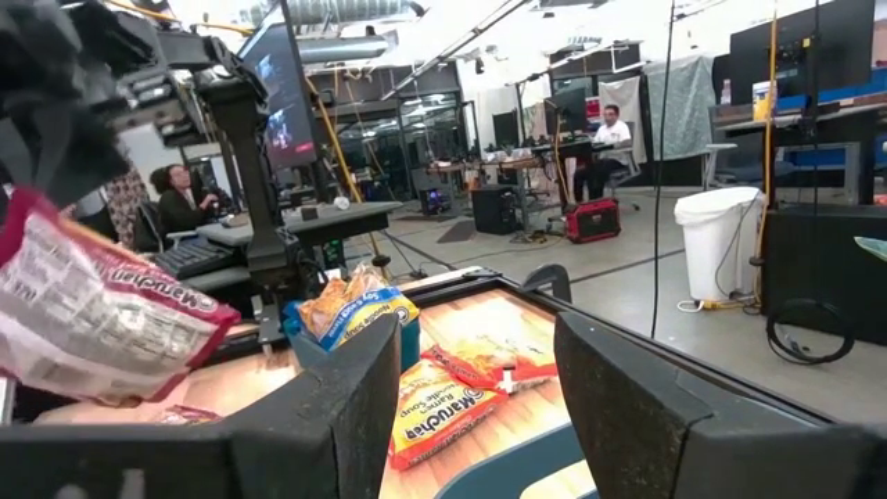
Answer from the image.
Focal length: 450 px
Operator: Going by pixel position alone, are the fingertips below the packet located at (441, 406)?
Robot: No.
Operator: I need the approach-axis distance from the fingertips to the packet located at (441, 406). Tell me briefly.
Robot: 9.8 inches or so.
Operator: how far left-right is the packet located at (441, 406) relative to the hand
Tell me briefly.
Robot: About 0.4 inches left.
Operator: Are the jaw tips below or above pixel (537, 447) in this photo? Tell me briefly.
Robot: In the photo, the jaw tips are above pixel (537, 447).
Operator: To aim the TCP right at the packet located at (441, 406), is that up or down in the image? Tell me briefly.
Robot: Nudge it down.
